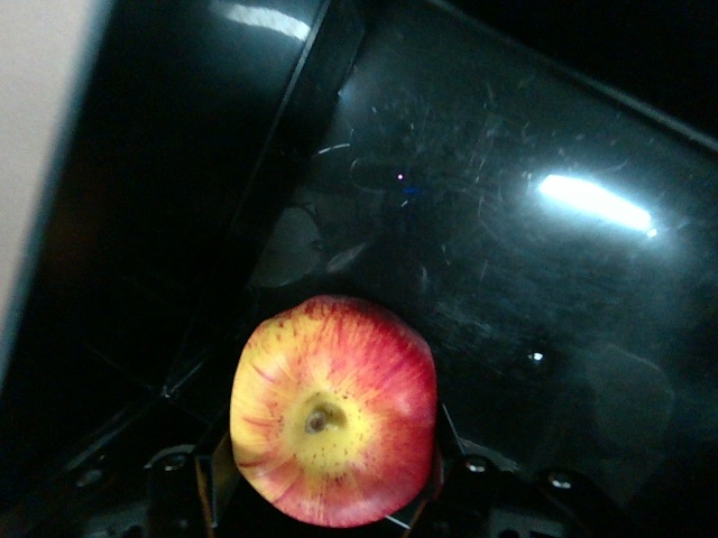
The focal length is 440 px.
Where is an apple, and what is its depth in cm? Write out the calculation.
Location: (332, 409)
Edges: (230, 411), (435, 411)
Size in pixels = 435 - 230 = 205 px
Real size ~ 6.2 cm
Distance = focal length * real size / size in pixels = 440 * 6.2 / 205 = 13.3 cm
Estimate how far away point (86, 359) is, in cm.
14.3
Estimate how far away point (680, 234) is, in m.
0.17
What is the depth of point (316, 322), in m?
0.13
